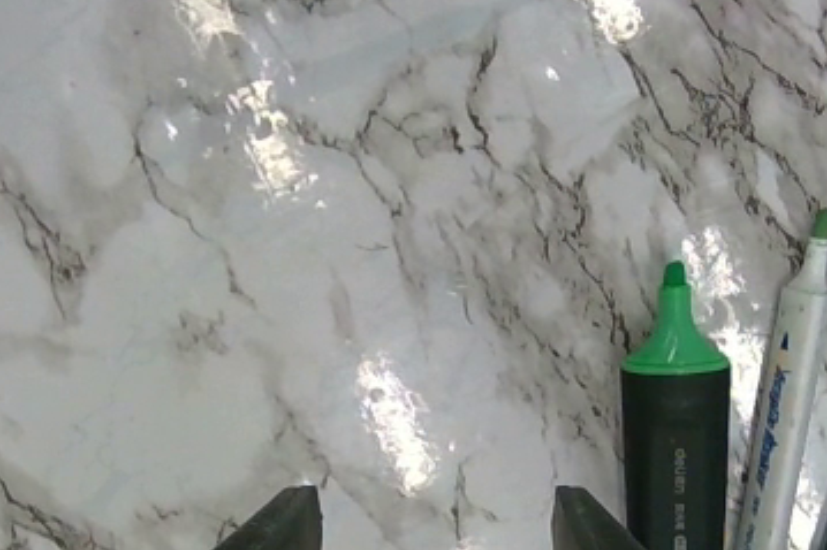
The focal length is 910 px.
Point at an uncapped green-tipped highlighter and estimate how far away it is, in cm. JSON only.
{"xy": [676, 442], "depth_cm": 23.0}
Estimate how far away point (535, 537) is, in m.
0.257
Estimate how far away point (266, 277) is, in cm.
24.5
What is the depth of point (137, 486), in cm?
26.6
